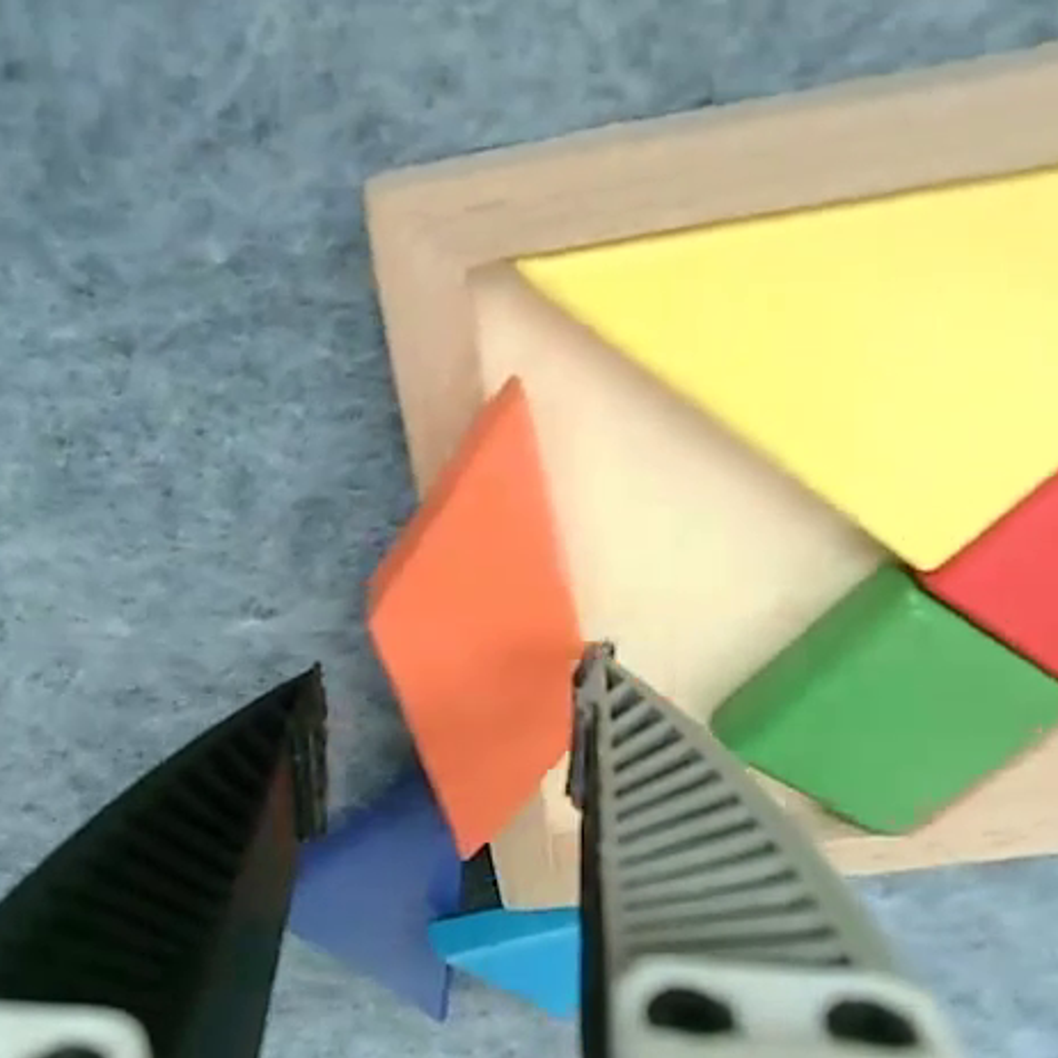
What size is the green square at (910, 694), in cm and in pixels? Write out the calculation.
True span ≈ 3.4 cm
Opposite edges: (800, 789), (983, 633)
Span in the image = √((983 − 800)² + (789 − 633)²) = 240 px
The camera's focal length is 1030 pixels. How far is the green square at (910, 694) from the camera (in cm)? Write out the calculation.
Depth = focal length × true span ÷ span in the image = 1030 × 3.4 ÷ 240 = 14.6 cm
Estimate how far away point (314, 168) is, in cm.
11.4
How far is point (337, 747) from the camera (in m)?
0.164
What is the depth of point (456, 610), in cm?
12.5
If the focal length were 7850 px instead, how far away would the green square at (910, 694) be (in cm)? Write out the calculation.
Depth = focal length × true span ÷ span in the image = 7850 × 3.4 ÷ 240 = 111.2 cm
